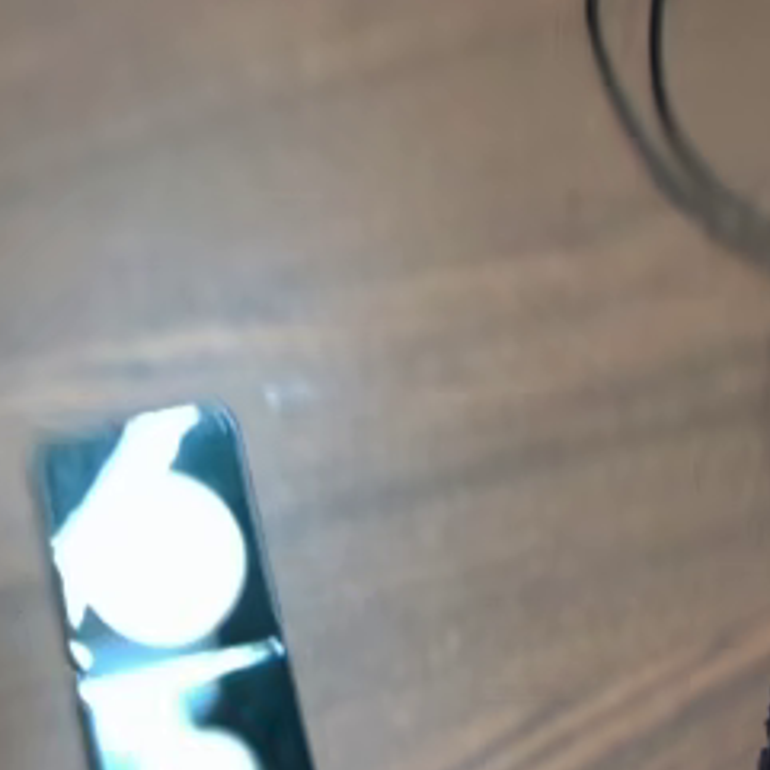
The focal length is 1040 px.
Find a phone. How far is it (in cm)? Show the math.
Pixel: (177, 646)
Edges: (78, 689), (283, 643)
Size in the image = sqrt((283 - 78)^2 + (689 - 643)^2) = 210 px
Actual size: about 7.0 cm
Depth = focal length * actual size / size in the image = 1040 * 7.0 / 210 = 34.7 cm
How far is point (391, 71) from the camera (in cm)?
42.4
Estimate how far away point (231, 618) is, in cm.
35.4
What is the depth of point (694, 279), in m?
0.432
